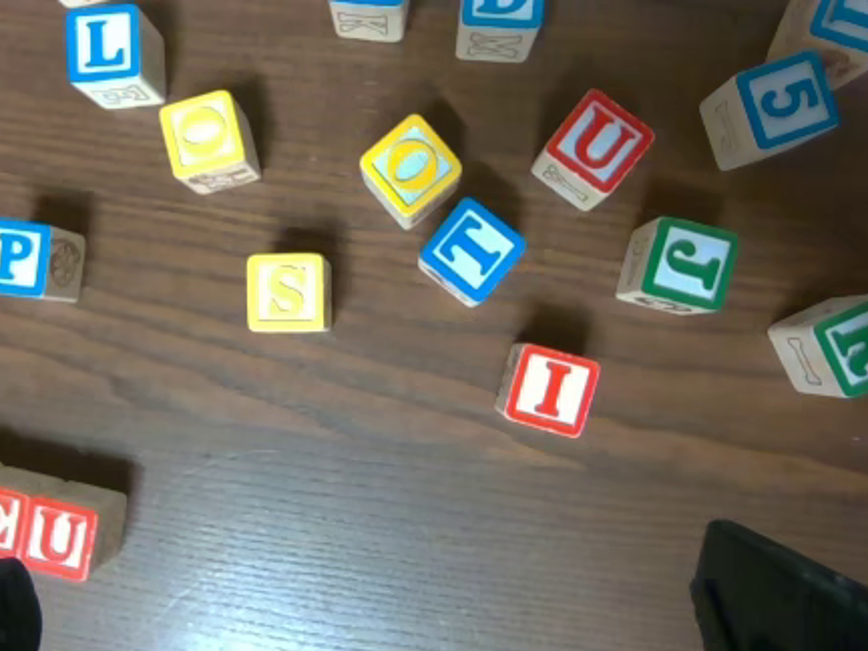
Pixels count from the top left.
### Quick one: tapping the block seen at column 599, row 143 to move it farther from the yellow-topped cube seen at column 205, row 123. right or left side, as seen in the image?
Left

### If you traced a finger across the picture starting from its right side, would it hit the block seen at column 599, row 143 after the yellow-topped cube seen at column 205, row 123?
No

